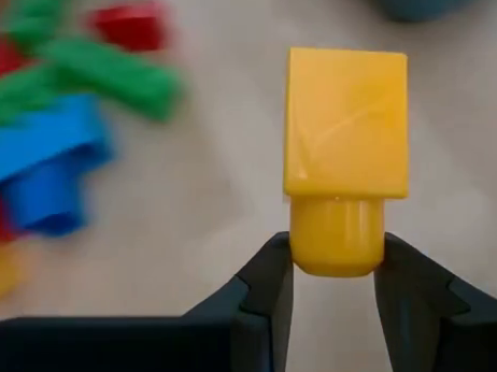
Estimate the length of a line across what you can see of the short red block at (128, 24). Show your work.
True span ≈ 6.5 cm
Opposite edges: (92, 26), (164, 23)
Span in the image = √((164 − 92)² + (26 − 23)²) = 72 px
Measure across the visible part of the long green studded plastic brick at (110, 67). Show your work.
True span ≈ 3.9 cm
Opposite edges: (101, 93), (118, 49)
Span in the image = √((118 − 101)² + (93 − 49)²) = 47 px
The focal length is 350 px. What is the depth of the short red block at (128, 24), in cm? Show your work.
Distance = focal length × true span ÷ span in the image = 350 × 6.5 ÷ 72 = 31.6 cm
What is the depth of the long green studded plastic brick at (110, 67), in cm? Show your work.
Distance = focal length × true span ÷ span in the image = 350 × 3.9 ÷ 47 = 29.0 cm
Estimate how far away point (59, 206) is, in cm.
24.7
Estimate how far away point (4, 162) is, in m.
0.27
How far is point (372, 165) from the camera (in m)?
0.09
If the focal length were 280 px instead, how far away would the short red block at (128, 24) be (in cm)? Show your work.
Distance = focal length × true span ÷ span in the image = 280 × 6.5 ÷ 72 = 25.3 cm
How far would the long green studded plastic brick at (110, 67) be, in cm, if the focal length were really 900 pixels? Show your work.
Distance = focal length × true span ÷ span in the image = 900 × 3.9 ÷ 47 = 74.7 cm
